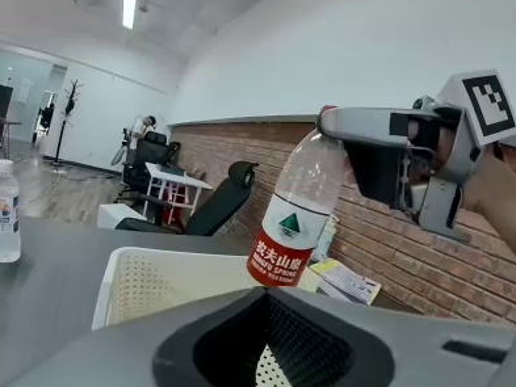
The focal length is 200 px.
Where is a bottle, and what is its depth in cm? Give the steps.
Location: (307, 189)
Opposite edges: (272, 198), (325, 223)
Apparent size = √((325 - 272)² + (223 - 198)²) = 59 px
True size ≈ 5.7 cm
Depth = focal length × true size / apparent size = 200 × 5.7 / 59 = 19.3 cm
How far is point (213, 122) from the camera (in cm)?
216.8
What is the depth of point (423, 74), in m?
0.580
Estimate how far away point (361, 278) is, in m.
0.744
